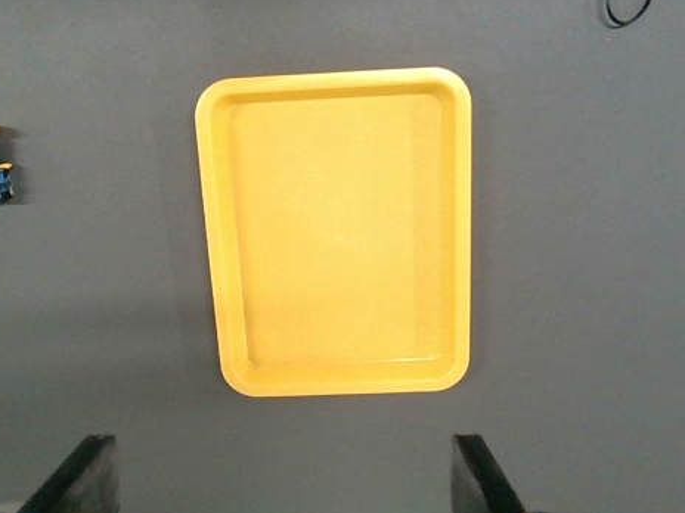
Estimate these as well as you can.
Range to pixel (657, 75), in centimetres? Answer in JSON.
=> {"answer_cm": 57.0}
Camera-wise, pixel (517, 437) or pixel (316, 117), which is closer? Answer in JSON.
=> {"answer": "pixel (316, 117)"}
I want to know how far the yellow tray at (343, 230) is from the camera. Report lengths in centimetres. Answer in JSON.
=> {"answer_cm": 60.3}
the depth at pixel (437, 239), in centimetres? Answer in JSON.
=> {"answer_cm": 60.7}
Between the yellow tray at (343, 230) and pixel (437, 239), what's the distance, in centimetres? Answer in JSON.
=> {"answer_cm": 10.0}
